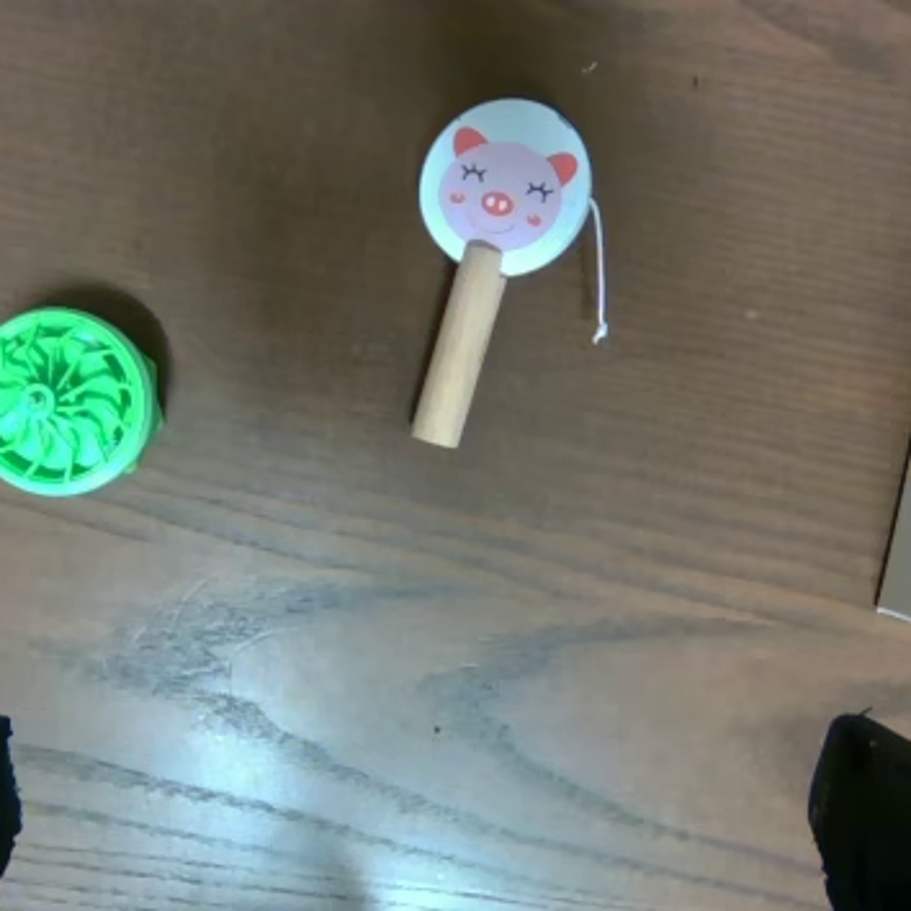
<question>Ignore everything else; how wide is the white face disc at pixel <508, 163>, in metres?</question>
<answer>0.049 m</answer>
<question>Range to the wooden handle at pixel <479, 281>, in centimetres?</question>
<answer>24.0 cm</answer>
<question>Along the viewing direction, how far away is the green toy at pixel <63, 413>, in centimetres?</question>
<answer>22.8 cm</answer>
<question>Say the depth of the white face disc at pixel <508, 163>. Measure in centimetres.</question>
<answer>23.9 cm</answer>
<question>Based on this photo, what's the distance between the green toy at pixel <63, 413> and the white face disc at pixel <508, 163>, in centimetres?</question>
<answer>14.3 cm</answer>
